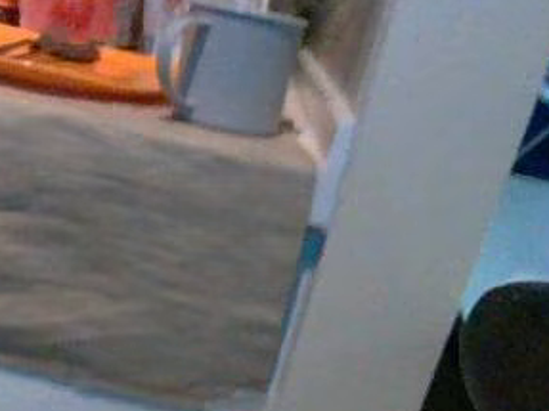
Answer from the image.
In camera coordinates, the point at (293,381) has a depth of 50.3 centimeters.
In camera coordinates, the point at (201,291) has a depth of 48.4 centimeters.
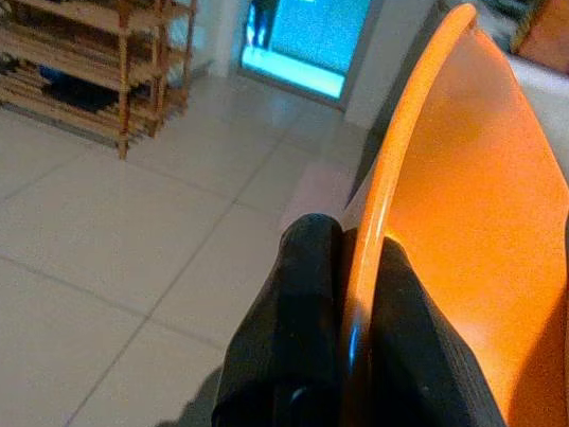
In camera coordinates, the point at (503,278) has a depth of 15.5 centimeters.
In camera coordinates, the point at (429,82) has a depth of 7.9 centimeters.
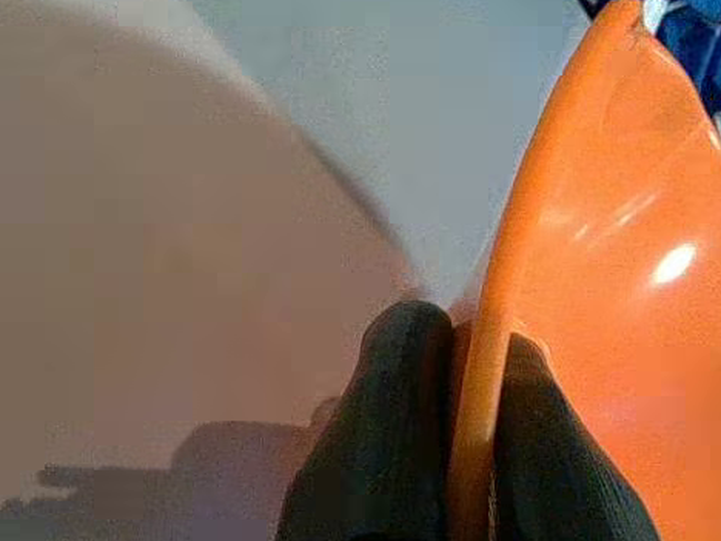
In camera coordinates, the point at (627,2) has a depth of 10.2 centimeters.
In camera coordinates, the point at (701,268) has a depth of 17.9 centimeters.
